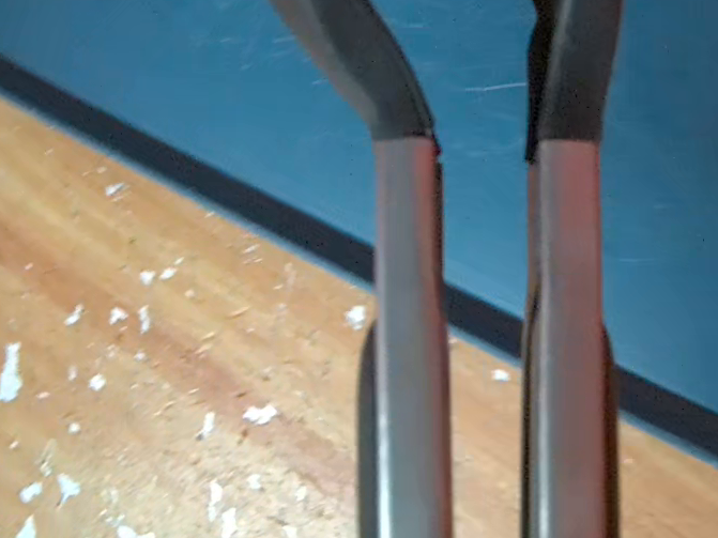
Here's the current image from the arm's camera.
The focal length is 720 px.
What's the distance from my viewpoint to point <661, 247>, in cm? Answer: 19.9cm
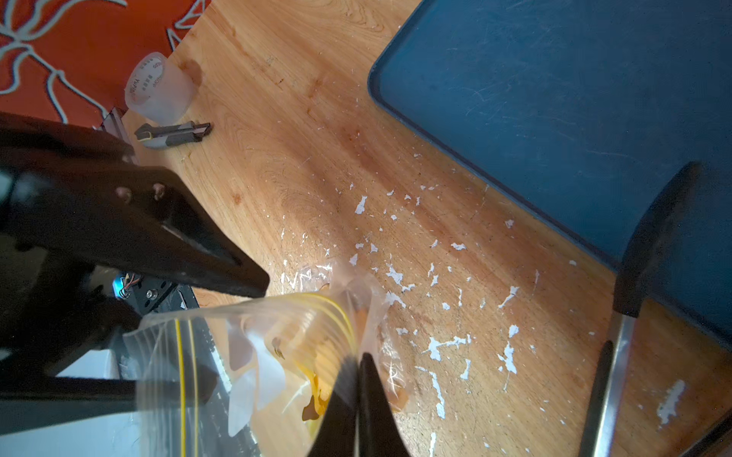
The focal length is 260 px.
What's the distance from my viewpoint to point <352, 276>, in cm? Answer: 25.8cm
